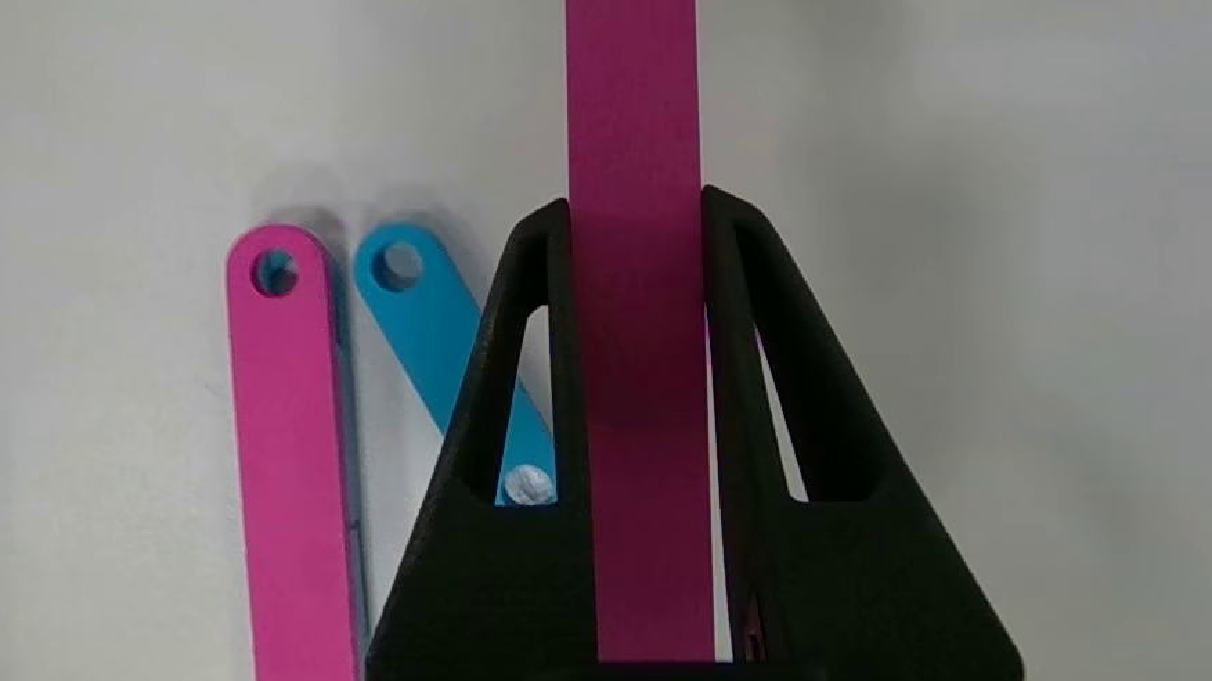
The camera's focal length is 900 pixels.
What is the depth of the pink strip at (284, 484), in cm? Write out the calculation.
Actual span ~ 2.0 cm
Edge pixels: (241, 487), (344, 480)
Span in the image = sqrt((344 - 241)**2 + (487 - 480)**2) = 103 px
Depth = focal length * actual span / span in the image = 900 * 2.0 / 103 = 17.5 cm
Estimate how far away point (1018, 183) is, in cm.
17.4
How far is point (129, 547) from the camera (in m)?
0.18
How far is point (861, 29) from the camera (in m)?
0.18
